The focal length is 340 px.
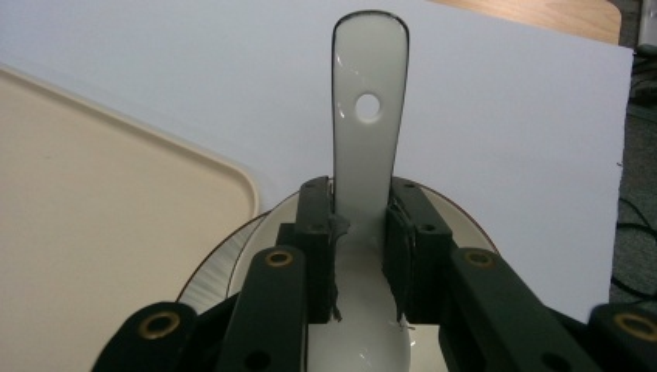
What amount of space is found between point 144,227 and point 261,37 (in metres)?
0.194

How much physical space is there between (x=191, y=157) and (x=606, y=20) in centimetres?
39.7

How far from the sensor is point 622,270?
2.804 feet

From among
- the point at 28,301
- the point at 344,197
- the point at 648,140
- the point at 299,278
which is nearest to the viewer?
the point at 299,278

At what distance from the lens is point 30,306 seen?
0.680 ft

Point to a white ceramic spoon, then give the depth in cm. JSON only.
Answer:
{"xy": [364, 146], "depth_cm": 9.0}

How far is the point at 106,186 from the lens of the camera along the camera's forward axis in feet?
0.796

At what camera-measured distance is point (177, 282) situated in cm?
21.0

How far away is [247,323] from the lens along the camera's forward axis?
0.054 metres

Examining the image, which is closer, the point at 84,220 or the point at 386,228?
the point at 386,228

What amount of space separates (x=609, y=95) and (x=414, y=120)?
16.1 centimetres

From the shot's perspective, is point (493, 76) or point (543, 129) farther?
point (493, 76)

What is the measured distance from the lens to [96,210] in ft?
0.771

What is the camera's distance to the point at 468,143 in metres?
0.252

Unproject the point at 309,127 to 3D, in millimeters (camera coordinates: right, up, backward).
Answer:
(-15, 45, -263)

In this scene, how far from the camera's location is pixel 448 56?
0.291 metres

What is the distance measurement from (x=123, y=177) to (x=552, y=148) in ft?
1.042

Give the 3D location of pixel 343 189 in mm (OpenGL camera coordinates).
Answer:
(4, -1, -94)
